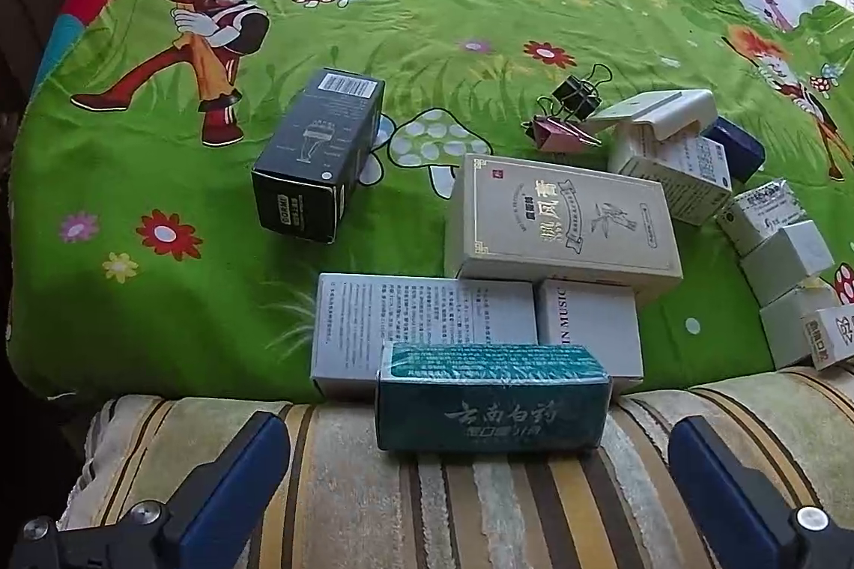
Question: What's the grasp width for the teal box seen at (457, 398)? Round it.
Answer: 3 centimeters

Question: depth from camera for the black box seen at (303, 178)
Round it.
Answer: 18 centimeters

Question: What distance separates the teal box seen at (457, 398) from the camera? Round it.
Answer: 13 centimeters

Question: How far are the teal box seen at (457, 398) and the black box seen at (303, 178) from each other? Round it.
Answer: 11 centimeters

